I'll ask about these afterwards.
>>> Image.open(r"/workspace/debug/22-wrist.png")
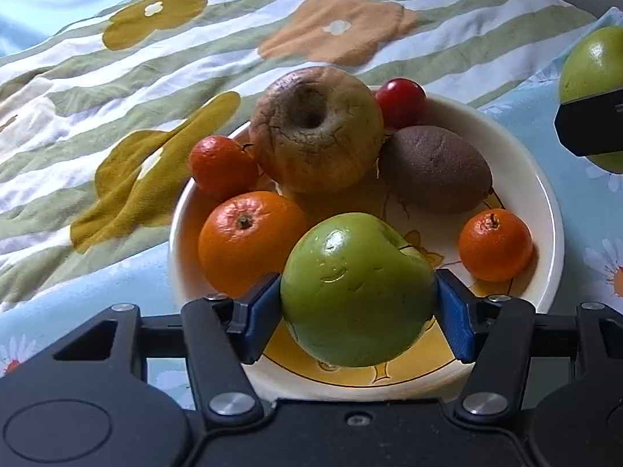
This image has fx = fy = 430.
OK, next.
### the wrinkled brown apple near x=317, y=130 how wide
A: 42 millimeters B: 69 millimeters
B

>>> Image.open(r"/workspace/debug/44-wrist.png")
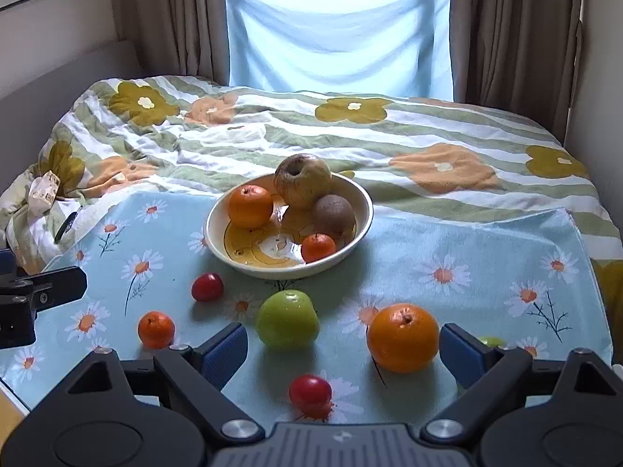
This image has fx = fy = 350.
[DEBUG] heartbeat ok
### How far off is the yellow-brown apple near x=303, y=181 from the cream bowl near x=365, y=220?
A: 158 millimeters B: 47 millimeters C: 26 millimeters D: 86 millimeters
D

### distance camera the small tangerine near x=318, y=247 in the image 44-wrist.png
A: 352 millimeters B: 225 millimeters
A

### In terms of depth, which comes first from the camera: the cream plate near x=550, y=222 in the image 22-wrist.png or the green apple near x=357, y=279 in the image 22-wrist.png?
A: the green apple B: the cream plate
A

